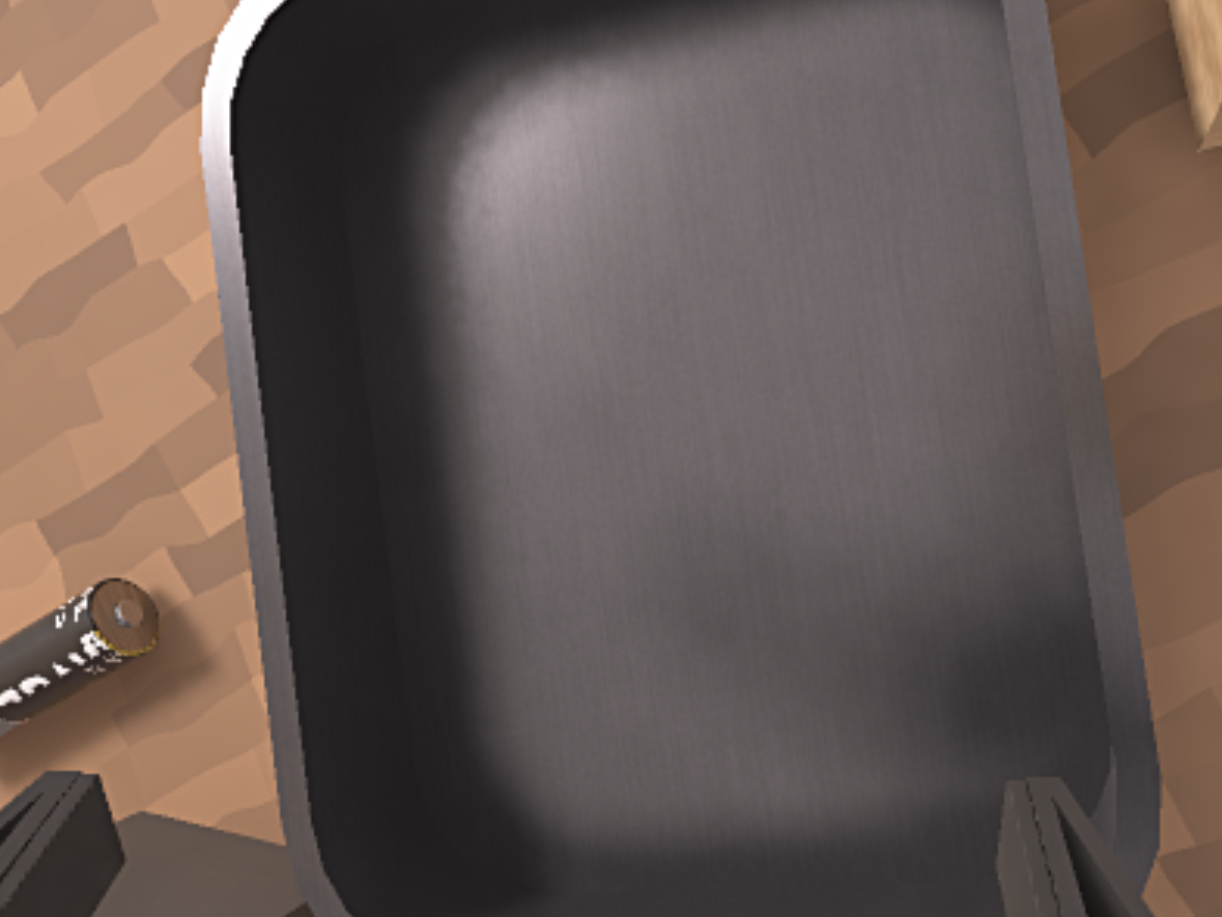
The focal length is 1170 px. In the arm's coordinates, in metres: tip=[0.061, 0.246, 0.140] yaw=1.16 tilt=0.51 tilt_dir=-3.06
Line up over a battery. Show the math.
Battery: pixel (23, 676)
Spot straight below the gripper: (767, 648)
Offset right in the picture ≈ -0.126 m
Offset up in the picture ≈ -0.010 m
Picture right, in the arm's axes = (cos(yaw), sin(yaw)) = (cos(1.16), sin(1.16)) = (0.399, 0.917)
Picture up, in the arm's axes = (-sin(yaw), cos(yaw)) = (-0.917, 0.399)
Move = offset right * picture right + offset up * picture up = -0.126 * (0.399, 0.917) + (-0.010) * (-0.917, 0.399) = (-0.041, -0.120) m
New position = tip + move = (0.061, 0.246) + (-0.041, -0.120) = (0.020, 0.126) m
Distance to move = sqrt((-0.041)^2 + (-0.120)^2) = 0.127 m
Lined up before the move (within 0.02 m)? 0.127 >= 0.02, so no
